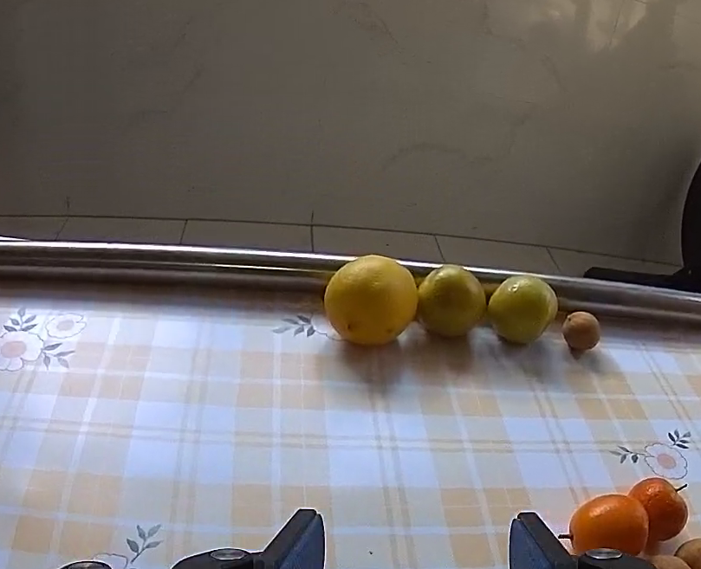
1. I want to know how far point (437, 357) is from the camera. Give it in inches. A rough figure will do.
Approx. 16 in.
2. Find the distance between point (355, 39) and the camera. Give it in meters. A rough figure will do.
Approx. 1.31 m.
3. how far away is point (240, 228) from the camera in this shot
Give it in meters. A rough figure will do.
Approx. 1.49 m.
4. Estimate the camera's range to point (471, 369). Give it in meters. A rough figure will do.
Approx. 0.41 m.
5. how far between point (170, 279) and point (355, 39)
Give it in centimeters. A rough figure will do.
Approx. 102 cm.
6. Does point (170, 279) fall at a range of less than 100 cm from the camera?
Yes.
